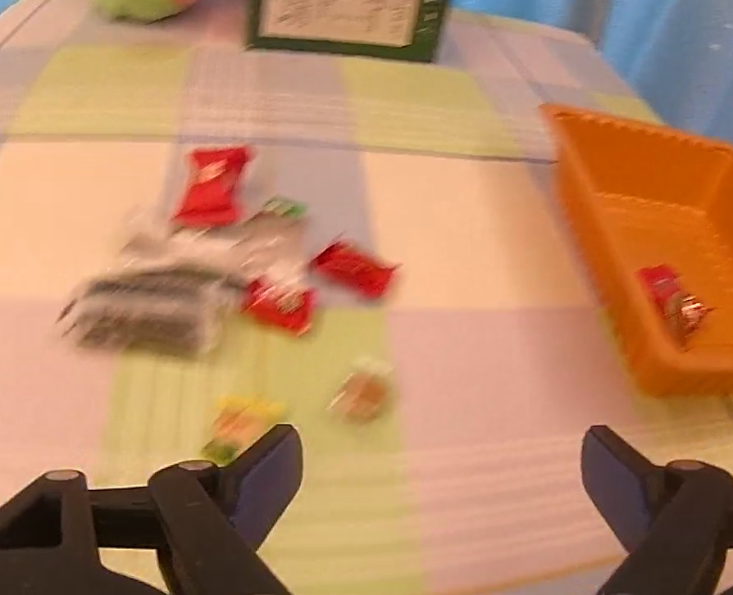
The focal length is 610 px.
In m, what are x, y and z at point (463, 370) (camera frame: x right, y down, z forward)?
(0.055, 0.042, 0.346)

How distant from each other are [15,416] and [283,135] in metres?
0.30

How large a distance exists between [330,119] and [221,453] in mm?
332

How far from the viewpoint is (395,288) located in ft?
1.26

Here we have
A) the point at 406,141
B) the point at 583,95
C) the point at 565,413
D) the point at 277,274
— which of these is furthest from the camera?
the point at 583,95

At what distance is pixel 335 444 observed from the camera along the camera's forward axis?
30.0 centimetres

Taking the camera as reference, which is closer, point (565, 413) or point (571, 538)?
point (571, 538)

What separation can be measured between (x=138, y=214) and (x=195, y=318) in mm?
89

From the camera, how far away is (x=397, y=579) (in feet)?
0.83

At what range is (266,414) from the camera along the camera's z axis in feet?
0.97

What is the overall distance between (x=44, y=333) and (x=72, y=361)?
28 millimetres

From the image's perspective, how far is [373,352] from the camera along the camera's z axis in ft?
1.13

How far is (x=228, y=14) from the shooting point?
2.142 ft

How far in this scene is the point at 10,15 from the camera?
0.60 m

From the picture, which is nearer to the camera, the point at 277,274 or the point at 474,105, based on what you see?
the point at 277,274

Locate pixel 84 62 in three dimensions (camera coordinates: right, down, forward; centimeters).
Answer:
(-28.5, -22.7, 53.1)

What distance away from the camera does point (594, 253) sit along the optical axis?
403 millimetres
